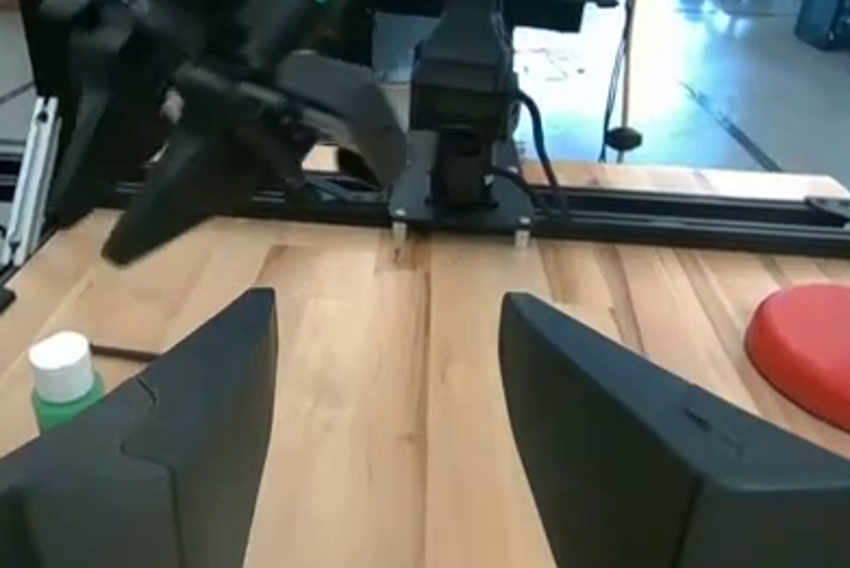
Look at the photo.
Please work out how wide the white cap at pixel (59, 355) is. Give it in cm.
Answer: 2.5 cm.
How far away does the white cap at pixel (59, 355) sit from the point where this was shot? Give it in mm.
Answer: 329 mm.
